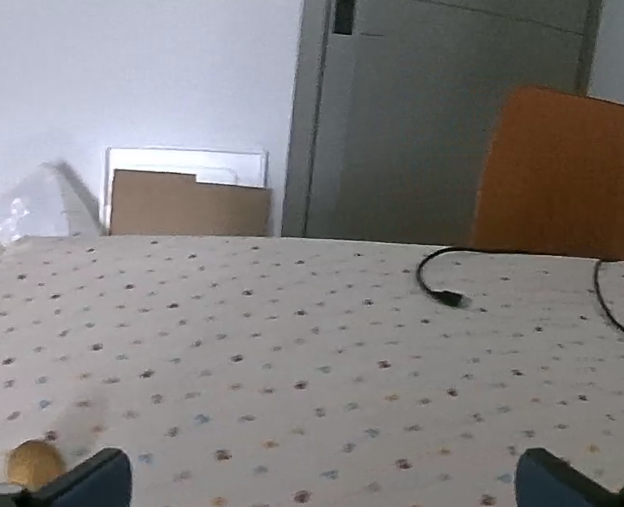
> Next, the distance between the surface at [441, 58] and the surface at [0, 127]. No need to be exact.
A string stretched from the surface at [441, 58] to the surface at [0, 127] would measure 1.3 m.
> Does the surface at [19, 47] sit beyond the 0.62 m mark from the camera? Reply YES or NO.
YES
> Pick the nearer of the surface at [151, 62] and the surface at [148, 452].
Of the surface at [151, 62] and the surface at [148, 452], the one in front from the camera's view is the surface at [148, 452].
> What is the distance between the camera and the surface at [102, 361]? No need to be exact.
Seen from the camera, the surface at [102, 361] lies at a depth of 0.3 m.
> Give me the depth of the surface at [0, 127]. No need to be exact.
The camera sees the surface at [0, 127] at a depth of 1.6 m.
